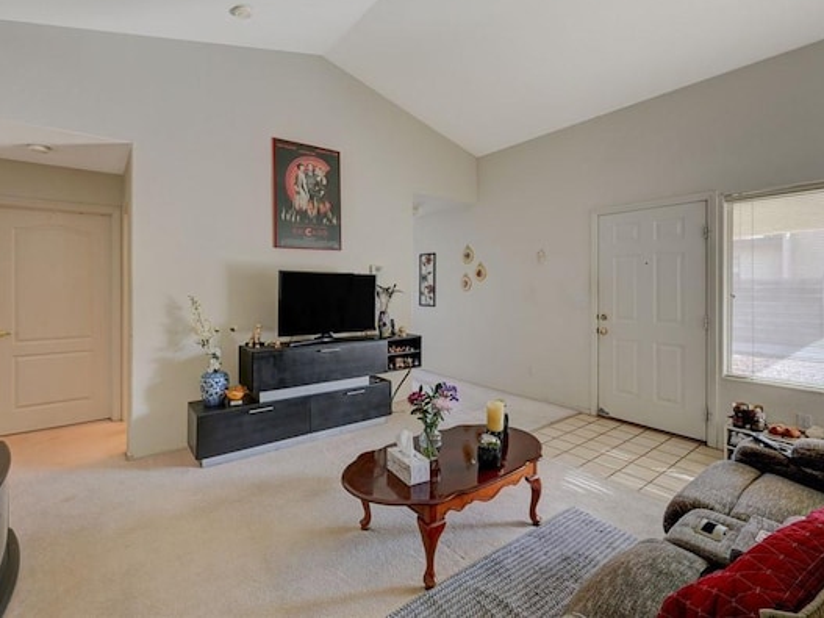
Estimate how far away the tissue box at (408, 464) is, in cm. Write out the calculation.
Endpoints: (388, 449), (429, 481)
Actual size ~ 24.8 cm
Size in pixels = sqrt((429 - 388)**2 + (481 - 449)**2) = 52 px
Focal length ~ 420 px
Distance = focal length * actual size / size in pixels = 420 * 24.8 / 52 = 200.3 cm
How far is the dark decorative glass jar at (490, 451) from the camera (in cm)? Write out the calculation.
Endpoints: (489, 432), (488, 470)
Actual size ~ 19.9 cm
Size in pixels = sqrt((489 - 488)**2 + (470 - 432)**2) = 38 px
Distance = focal length * actual size / size in pixels = 420 * 19.9 / 38 = 219.9 cm
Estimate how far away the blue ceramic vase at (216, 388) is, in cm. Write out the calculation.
Endpoints: (214, 368), (214, 407)
Actual size ~ 29.8 cm
Size in pixels = 407 - 368 = 39 px
Distance = focal length * actual size / size in pixels = 420 * 29.8 / 39 = 320.9 cm
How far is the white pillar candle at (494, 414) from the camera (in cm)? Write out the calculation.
Endpoints: (496, 399), (495, 431)
Actual size ~ 18.4 cm
Size in pixels = sqrt((496 - 495)**2 + (431 - 399)**2) = 32 px
Distance = focal length * actual size / size in pixels = 420 * 18.4 / 32 = 241.5 cm
